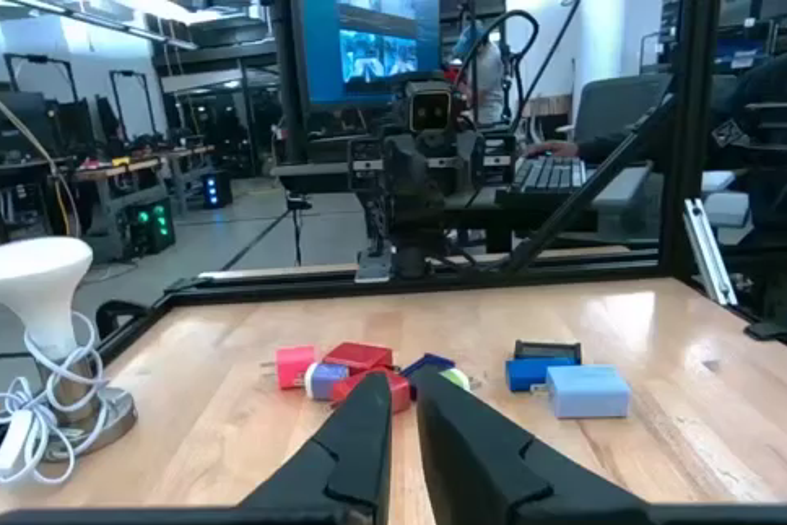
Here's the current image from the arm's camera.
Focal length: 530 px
> how to center the jaws on the pale blue block seen at [591, 390]? left or right, up or down, how much
[A] left 17.9 cm; up 15.6 cm
[B] left 17.9 cm; down 15.6 cm
[C] right 17.9 cm; up 15.6 cm
[D] right 17.9 cm; down 15.6 cm
D
> What left-right shift would put the TCP in line with the red plug block seen at [358, 356]? Measure in cm.
left 0.4 cm
> How far must the jaws travel forward to reach the level of the red plug block seen at [358, 356]?
[A] 35.0 cm
[B] 67.3 cm
A
> Given the gripper's current pointing direction, how far ahead of the fingertips is the pale blue block seen at [591, 390]?
[A] 4.7 cm
[B] 15.1 cm
[C] 8.4 cm
[D] 27.0 cm
D
